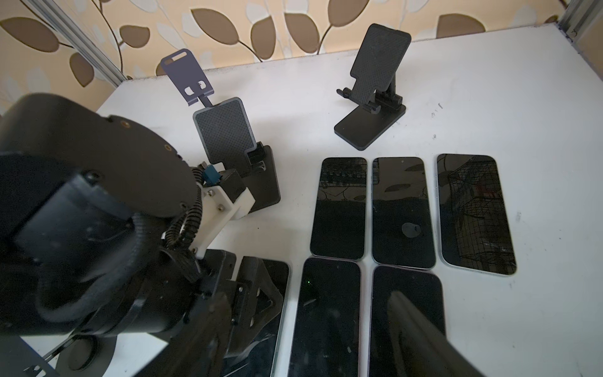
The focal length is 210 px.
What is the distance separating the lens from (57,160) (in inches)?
2.91

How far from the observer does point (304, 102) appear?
43.9 centimetres

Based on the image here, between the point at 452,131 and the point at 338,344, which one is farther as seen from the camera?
the point at 452,131

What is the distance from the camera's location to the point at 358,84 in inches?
12.53

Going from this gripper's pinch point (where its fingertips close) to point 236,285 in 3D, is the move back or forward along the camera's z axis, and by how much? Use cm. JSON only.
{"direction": "forward", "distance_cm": 7.8}

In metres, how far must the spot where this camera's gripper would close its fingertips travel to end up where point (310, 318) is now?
0.171

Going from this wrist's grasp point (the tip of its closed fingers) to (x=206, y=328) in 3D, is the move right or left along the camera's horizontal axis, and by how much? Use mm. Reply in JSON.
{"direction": "left", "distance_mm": 36}

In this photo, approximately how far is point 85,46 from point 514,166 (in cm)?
105.2

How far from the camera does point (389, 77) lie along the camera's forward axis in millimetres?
285

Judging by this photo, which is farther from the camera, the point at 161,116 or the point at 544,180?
the point at 161,116

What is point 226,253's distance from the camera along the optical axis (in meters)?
0.168

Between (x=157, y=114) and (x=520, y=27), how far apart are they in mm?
853

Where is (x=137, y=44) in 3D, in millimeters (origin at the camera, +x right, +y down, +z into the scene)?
(-497, -374, 611)

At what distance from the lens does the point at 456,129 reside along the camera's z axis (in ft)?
1.085

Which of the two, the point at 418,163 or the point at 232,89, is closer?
the point at 418,163

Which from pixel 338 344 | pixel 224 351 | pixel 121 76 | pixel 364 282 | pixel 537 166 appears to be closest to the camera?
pixel 224 351

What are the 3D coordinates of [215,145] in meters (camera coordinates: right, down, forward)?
(-0.127, -0.046, 0.285)

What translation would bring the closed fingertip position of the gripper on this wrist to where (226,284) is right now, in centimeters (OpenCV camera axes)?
(-6.3, 2.4, 7.0)

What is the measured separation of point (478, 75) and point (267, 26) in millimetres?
466

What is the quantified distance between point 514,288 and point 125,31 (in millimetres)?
949

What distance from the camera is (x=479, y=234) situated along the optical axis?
244mm

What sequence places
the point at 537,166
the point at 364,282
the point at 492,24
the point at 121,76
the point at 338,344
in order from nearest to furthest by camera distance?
1. the point at 338,344
2. the point at 364,282
3. the point at 537,166
4. the point at 492,24
5. the point at 121,76

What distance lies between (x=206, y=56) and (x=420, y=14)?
555 mm

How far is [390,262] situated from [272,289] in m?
0.137

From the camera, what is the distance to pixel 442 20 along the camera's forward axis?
0.460 meters

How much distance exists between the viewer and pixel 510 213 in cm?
25.6

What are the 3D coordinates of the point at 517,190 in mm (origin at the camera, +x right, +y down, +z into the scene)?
(263, 9, 267)
